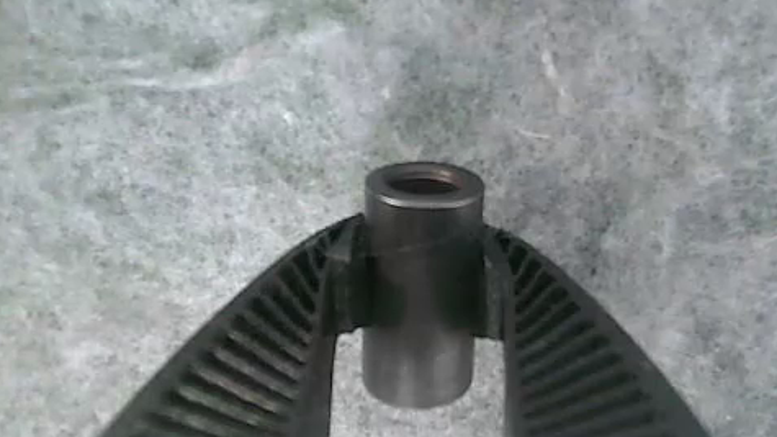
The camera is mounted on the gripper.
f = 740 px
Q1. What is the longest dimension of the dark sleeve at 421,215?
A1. Maybe 3.9 cm.

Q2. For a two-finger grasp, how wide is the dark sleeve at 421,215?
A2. Around 1.7 cm across.

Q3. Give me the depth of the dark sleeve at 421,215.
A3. Close to 10.8 cm.

